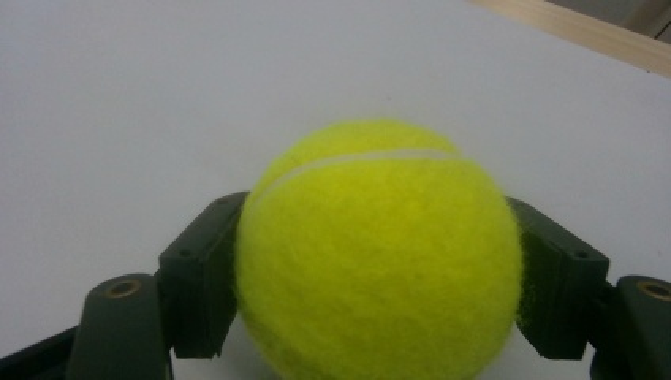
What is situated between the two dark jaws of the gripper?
A yellow tennis ball is between the two dark jaws.
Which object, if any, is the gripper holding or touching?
The gripper is touching a yellow tennis ball with both of its jaws.
If you measured from the camera, would the spot at (106, 84) or the tennis ball at (375, 255) be closer?
tennis ball at (375, 255)
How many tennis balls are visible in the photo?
One tennis ball.
